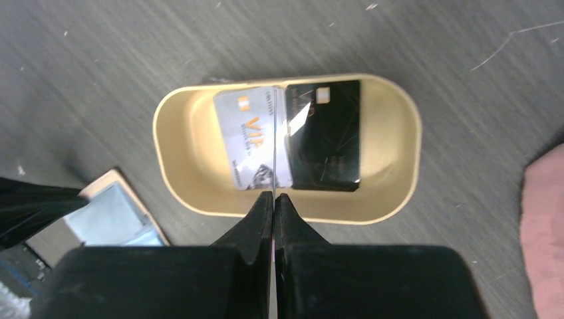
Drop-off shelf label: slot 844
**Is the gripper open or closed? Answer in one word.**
Closed

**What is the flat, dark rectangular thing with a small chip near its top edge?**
It is a black plastic card that looks like a credit card.

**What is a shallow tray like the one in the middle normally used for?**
It is normally used for holding small items and keeping them together.

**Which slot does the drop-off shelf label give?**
Slot 844

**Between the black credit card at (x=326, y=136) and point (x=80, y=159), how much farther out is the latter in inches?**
3.3

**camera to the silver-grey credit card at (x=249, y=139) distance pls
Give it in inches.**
9.6

